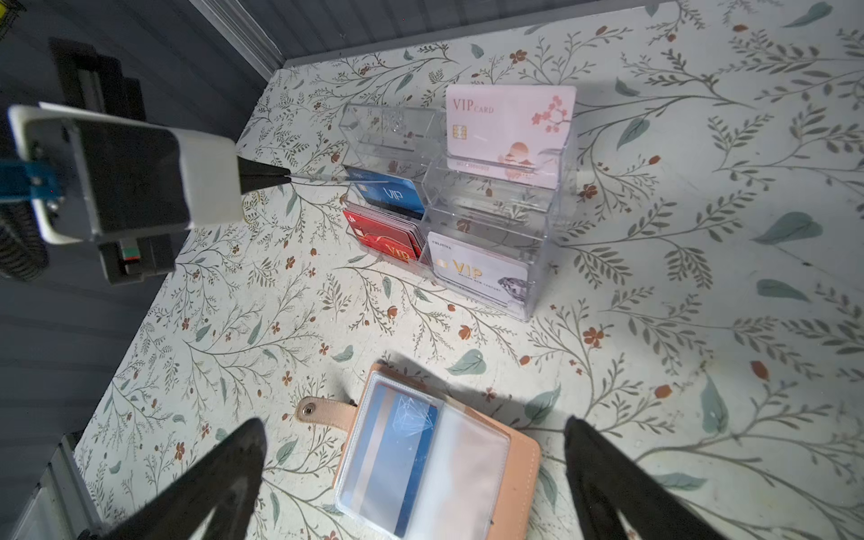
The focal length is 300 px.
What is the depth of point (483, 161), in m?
0.218
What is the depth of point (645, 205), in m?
0.234
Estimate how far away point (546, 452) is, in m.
0.211
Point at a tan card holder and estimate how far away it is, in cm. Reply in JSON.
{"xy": [518, 476], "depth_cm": 19.2}
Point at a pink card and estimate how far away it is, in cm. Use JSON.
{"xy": [509, 120], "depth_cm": 19.7}
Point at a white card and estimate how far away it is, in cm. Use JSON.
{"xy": [477, 271], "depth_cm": 24.2}
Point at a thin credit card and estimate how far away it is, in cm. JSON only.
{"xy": [336, 179], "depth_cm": 41.0}
